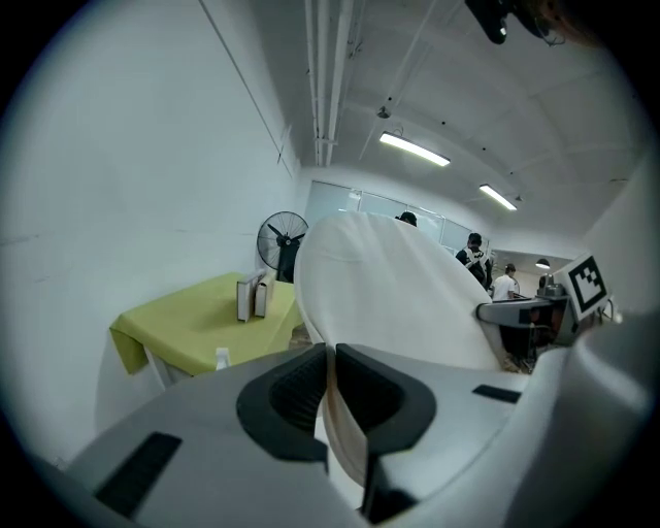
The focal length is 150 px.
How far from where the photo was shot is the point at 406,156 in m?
3.07

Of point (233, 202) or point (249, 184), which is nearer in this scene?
point (233, 202)

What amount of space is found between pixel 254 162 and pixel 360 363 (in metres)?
1.71

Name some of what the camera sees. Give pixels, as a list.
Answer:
- cushion (382, 284)

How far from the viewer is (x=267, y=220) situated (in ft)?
5.88

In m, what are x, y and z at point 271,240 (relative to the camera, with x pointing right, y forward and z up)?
(-0.821, 2.138, 0.360)

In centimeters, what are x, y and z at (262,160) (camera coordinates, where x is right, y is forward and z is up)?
(-69.7, 137.3, 110.6)

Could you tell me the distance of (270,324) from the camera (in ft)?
2.04

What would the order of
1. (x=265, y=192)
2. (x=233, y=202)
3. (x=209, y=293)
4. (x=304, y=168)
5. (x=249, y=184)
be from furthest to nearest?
(x=304, y=168) > (x=265, y=192) > (x=249, y=184) > (x=233, y=202) > (x=209, y=293)

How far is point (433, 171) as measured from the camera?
314.2 cm

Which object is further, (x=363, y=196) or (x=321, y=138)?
(x=363, y=196)

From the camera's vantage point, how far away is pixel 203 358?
1.123ft

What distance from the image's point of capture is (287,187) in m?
2.46

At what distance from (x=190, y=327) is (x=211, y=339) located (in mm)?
119

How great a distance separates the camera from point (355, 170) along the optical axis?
3.15 metres

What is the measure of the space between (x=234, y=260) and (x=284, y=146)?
171.5 cm

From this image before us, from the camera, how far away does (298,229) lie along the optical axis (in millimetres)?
2190

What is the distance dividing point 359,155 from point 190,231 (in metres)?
3.62
